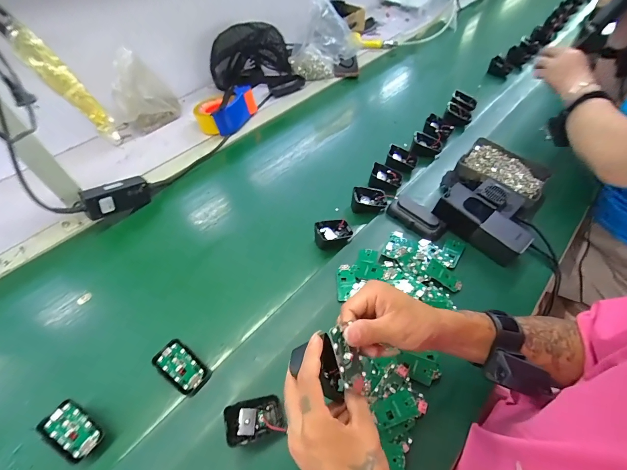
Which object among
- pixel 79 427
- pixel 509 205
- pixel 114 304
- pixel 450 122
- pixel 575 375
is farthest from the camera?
pixel 450 122

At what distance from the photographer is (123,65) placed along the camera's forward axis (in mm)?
673

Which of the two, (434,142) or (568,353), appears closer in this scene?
(568,353)

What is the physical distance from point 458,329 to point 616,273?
1.898 feet

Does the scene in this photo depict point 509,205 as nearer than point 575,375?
No

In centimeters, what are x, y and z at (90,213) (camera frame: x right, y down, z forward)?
(-40.3, -3.9, 55.0)

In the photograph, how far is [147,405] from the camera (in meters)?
0.681

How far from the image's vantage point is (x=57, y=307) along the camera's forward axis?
60.4 cm

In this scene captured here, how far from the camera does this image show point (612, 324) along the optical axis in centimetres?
31.7

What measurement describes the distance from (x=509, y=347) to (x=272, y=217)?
59.3 cm

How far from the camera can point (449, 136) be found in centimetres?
73.2

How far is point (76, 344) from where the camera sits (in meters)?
0.624

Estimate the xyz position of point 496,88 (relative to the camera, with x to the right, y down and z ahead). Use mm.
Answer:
(564, -453, 936)

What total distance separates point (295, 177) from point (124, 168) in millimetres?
402

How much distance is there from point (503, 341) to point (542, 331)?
5.2cm

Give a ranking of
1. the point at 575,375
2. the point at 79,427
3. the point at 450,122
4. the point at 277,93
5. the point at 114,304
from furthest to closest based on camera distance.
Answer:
the point at 277,93 → the point at 450,122 → the point at 114,304 → the point at 79,427 → the point at 575,375

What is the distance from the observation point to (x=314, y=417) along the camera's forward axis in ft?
0.794

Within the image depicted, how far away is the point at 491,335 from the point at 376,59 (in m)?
1.032

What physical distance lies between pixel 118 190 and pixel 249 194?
27.9 centimetres

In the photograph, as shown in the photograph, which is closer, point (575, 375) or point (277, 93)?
point (575, 375)

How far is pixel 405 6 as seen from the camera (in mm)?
1268

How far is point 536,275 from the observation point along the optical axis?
1.694ft

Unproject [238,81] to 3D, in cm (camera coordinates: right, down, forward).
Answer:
(-22.8, -46.9, 92.7)
